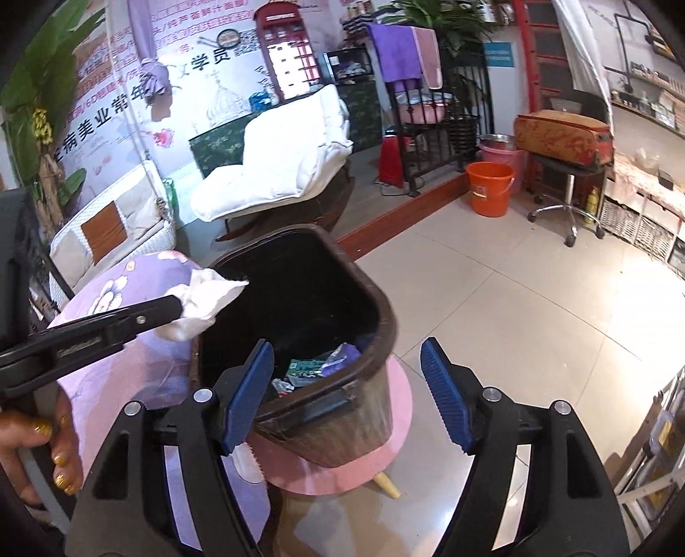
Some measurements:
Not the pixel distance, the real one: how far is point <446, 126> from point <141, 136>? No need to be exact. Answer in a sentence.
distance from point <446, 126> to point <141, 136> is roughly 9 ft
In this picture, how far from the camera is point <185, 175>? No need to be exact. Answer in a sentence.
Point <185, 175> appears at a camera distance of 7 ft.
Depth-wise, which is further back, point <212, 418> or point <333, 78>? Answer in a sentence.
For point <212, 418> versus point <333, 78>, the deeper object is point <333, 78>.
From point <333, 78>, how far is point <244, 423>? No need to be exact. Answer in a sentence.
Between point <333, 78> and point <244, 423>, the distance is 9 ft.
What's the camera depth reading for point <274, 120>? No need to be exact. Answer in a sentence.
Point <274, 120> has a depth from the camera of 5 ft.
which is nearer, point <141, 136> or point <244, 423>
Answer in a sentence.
Between point <141, 136> and point <244, 423>, the one more in the foreground is point <244, 423>.
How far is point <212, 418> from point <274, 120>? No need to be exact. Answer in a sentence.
The direct distance between point <212, 418> and point <274, 120> works out to 6 ft.
